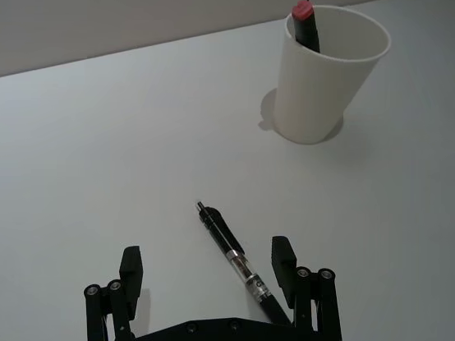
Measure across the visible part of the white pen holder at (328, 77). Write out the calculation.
Physical span ≈ 7.7 cm
Edge pixels: (283, 46), (354, 96)
Span in the image = √((354 − 283)² + (96 − 46)²) = 87 px
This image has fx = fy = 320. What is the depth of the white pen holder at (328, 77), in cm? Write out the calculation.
Distance from the camera = focal length × physical span ÷ span in the image = 320 × 7.7 ÷ 87 = 28.3 cm
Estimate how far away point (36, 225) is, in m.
0.276
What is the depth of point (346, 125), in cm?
36.9
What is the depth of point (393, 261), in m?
0.270
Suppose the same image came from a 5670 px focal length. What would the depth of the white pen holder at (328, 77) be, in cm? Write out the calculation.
Distance from the camera = focal length × physical span ÷ span in the image = 5670 × 7.7 ÷ 87 = 501.8 cm
